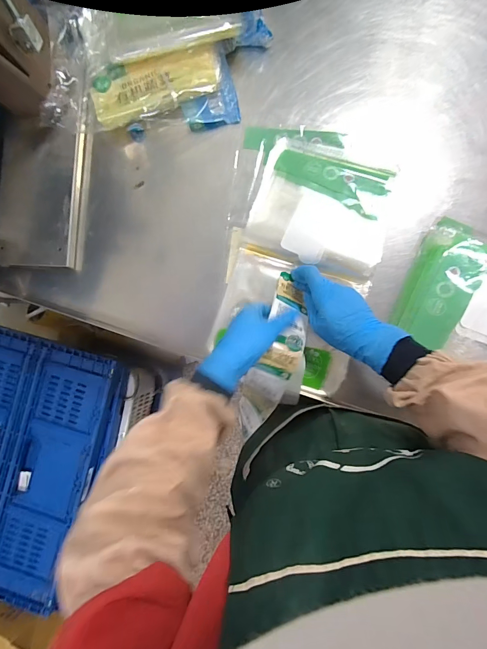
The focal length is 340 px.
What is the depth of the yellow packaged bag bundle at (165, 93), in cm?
57.7
